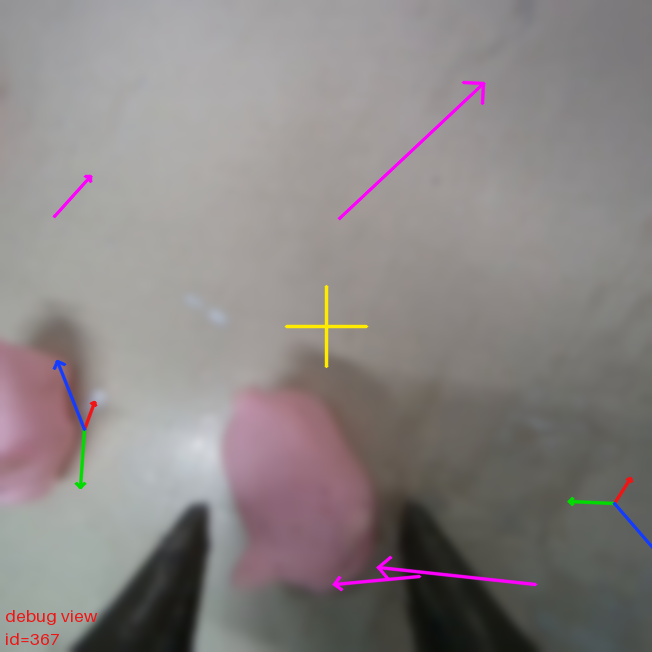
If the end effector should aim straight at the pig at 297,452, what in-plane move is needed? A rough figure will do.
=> 0 centimeters left, then 3 centimeters up
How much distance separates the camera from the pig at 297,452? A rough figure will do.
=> around 8 centimeters
